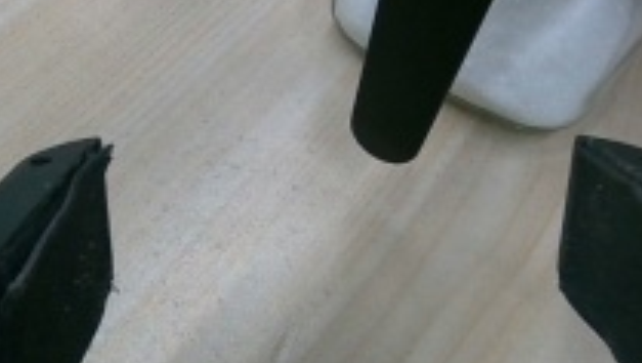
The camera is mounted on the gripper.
### From this vantage point, how far off is point (x=462, y=266)?
Options: 252 millimetres | 703 millimetres | 151 millimetres | 421 millimetres
151 millimetres

### Distance between point (x=496, y=179) and point (x=7, y=35) please
Options: 131 millimetres | 391 millimetres | 271 millimetres | 188 millimetres
131 millimetres

### dist point (x=66, y=118) to point (x=321, y=112)?
Options: 63 millimetres | 30 millimetres
63 millimetres

### Is point (x=453, y=303) further away from the camera than point (x=7, y=35)?
Options: No | Yes
No

### Who's closer to the camera, point (x=486, y=318) or point (x=321, y=112)?
Options: point (x=321, y=112) | point (x=486, y=318)
point (x=486, y=318)

### Point (x=496, y=179) — depth?
Options: 164 millimetres | 40 millimetres | 80 millimetres
164 millimetres

### Would you say point (x=66, y=118) sits under 95 millimetres away from the camera?
Options: Yes | No
No

### Length of the straight line joining point (x=486, y=318) and point (x=453, y=303)?
8 millimetres.

